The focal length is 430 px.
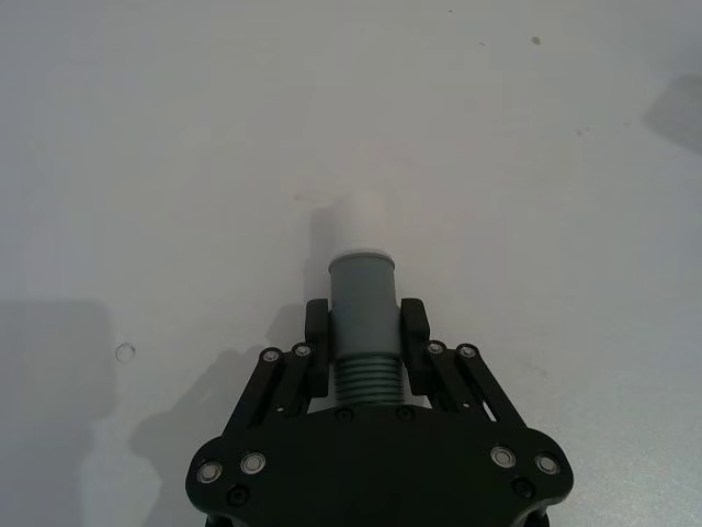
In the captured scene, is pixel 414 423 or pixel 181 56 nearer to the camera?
pixel 414 423

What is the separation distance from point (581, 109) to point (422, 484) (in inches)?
8.50

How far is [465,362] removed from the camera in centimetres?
14.5

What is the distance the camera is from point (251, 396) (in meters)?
0.135

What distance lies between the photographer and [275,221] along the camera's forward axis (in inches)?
7.91

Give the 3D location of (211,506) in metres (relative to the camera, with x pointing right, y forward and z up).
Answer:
(-0.031, 0.094, -0.053)

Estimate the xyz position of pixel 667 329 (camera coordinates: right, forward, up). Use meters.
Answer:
(0.141, 0.189, -0.029)

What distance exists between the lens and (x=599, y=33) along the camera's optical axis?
0.252 m

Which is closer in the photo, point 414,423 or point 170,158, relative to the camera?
point 414,423

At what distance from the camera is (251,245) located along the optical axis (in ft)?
0.644

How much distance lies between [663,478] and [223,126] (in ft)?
0.803

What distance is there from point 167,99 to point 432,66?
0.459 ft

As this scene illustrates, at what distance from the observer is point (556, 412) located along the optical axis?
0.171m

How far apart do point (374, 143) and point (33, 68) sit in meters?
0.184

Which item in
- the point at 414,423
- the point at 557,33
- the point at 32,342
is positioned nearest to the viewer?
the point at 414,423

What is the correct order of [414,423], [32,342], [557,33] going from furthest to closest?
[557,33], [32,342], [414,423]

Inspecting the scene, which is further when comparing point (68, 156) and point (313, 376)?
point (68, 156)

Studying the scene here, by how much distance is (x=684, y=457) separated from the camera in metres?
0.170

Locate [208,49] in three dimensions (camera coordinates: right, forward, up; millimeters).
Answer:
(-77, 233, 117)

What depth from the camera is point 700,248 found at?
0.206 m

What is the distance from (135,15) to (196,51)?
4.4cm

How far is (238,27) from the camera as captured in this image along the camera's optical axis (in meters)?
0.237

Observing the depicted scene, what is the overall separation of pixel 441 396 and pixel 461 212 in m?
0.088
